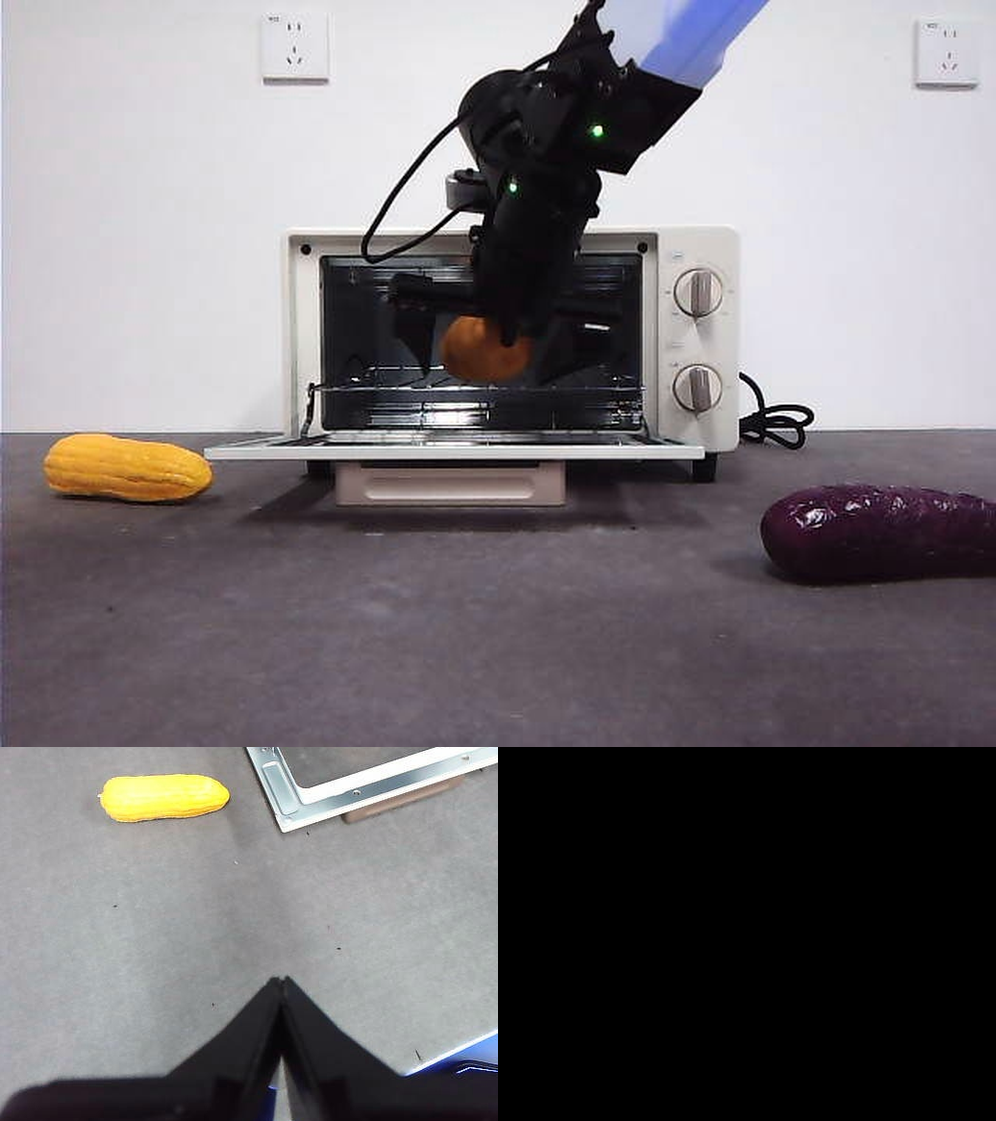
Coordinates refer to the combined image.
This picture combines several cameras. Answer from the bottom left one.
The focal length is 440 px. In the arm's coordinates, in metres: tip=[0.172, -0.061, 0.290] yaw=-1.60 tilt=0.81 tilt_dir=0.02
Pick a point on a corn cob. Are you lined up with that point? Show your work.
Corn cob: at (165, 798)
Going straight down, the gripper lands at: (299, 1082)
Gap right in the picture ~ -0.136 m
Gap up in the picture ~ 0.277 m
Picture right, in the arm's axes = (cos(yaw), sin(yaw)) = (cos(-1.60), sin(-1.60)) = (-0.029, -1.000)
Picture up, in the arm's axes = (-sin(yaw), cos(yaw)) = (1.000, -0.029)
Move = gap right * picture right + gap up * picture up = -0.136 * (-0.029, -1.000) + 0.277 * (1.000, -0.029) = (0.281, 0.128) m
New position = tip + move = (0.172, -0.061) + (0.281, 0.128) = (0.453, 0.067) m
Distance to move = sqrt(0.281**2 + 0.128**2) = 0.309 m
Lined up (within 0.02 m)? 0.309 >= 0.02, so no
